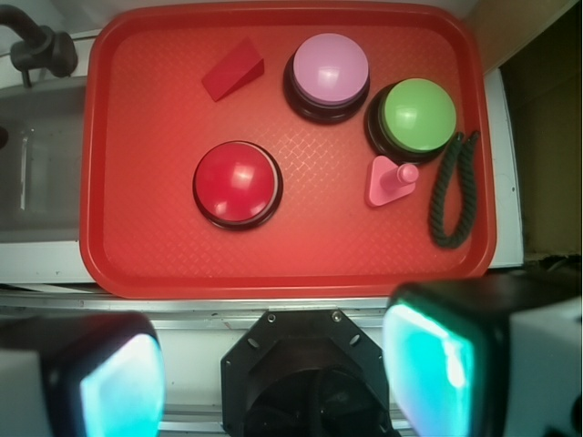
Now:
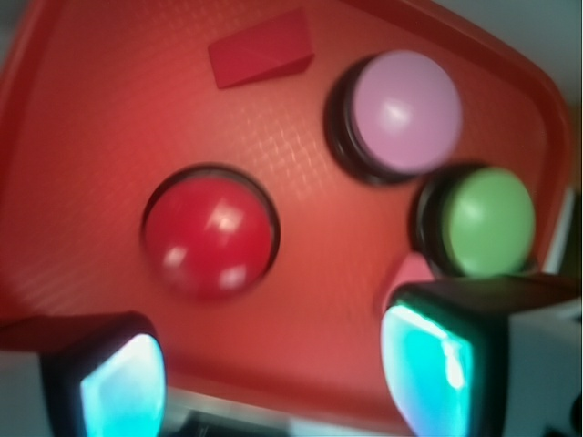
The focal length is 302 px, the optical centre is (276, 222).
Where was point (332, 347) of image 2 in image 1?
[346, 242]
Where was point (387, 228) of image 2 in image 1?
[354, 149]
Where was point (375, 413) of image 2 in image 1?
[400, 286]
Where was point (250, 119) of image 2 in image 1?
[240, 112]
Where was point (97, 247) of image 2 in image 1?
[170, 220]
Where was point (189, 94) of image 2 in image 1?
[198, 111]
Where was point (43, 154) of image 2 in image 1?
[122, 174]
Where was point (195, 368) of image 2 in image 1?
[255, 282]
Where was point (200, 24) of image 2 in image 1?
[192, 69]
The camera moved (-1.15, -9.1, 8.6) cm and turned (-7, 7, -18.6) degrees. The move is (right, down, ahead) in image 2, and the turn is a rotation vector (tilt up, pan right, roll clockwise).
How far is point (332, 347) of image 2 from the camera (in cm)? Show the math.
In image 1: (346, 242)
Lens distortion: small
Without the rotation = (346, 242) rotated by (7, -7, 18.6) degrees = (305, 221)
Disparity in y = 221 - 347 = -126 px
Pixels from centre = 221 - 222 = -1 px
Depth = (focal length * move down - pixels from centre * move ahead) / disparity = (302 * (-9.1) - (-1) * 8.6) / (-126) = (-2748.2 - (-8.6)) / (-126) = -2739.6 / (-126) = 21.7 cm
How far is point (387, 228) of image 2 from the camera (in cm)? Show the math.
In image 1: (354, 149)
Lens distortion: small
Without the rotation = (354, 149) rotated by (7, -7, 18.6) degrees = (343, 135)
Disparity in y = 135 - 228 = -93 px
Pixels from centre = 135 - 222 = -87 px
Depth = (focal length * move down - pixels from centre * move ahead) / disparity = (302 * (-9.1) - (-87) * 8.6) / (-93) = (-2748.2 - (-748.2)) / (-93) = -2000 / (-93) = 21.5 cm
